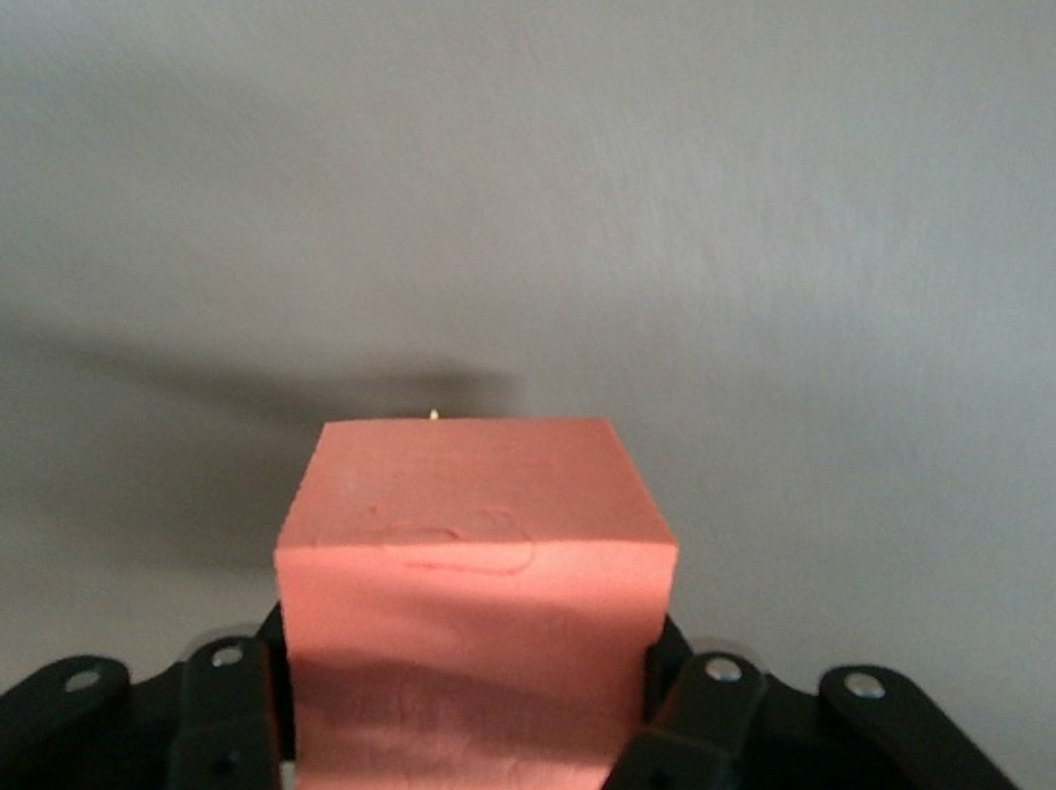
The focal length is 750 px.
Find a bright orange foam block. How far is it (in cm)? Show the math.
Position in the image: (476, 567)
Opposite edges: (283, 604), (666, 604)
Apparent span = 666 − 283 = 383 px
Real span ≈ 6.0 cm
Depth = focal length × real span / apparent span = 750 × 6.0 / 383 = 11.7 cm
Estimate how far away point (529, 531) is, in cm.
11.7
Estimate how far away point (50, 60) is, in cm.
16.6
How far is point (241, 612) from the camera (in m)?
0.20
